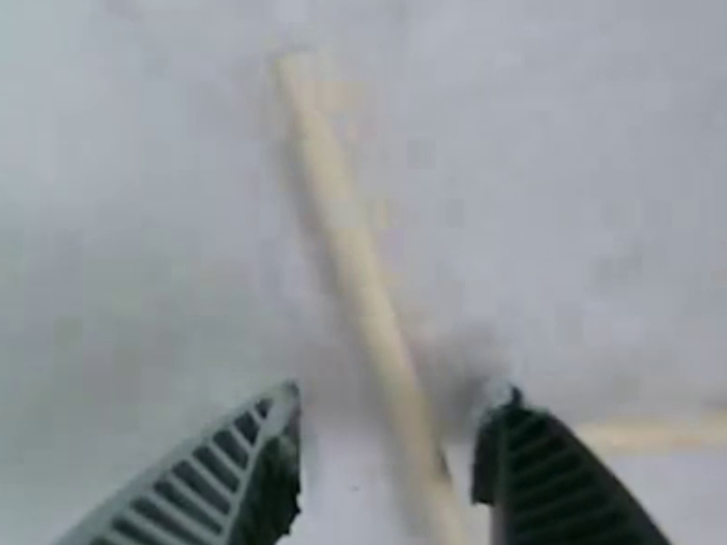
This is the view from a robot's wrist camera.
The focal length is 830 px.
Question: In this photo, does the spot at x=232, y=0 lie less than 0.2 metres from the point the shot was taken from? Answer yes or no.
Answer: yes

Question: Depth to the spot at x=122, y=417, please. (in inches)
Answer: 5.6 inches

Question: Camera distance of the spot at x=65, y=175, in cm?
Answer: 12.4 centimetres

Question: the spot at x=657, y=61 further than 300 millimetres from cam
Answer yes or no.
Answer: no

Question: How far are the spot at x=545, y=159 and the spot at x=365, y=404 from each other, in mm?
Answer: 51 millimetres

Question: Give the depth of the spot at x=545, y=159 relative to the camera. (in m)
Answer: 0.127 metres

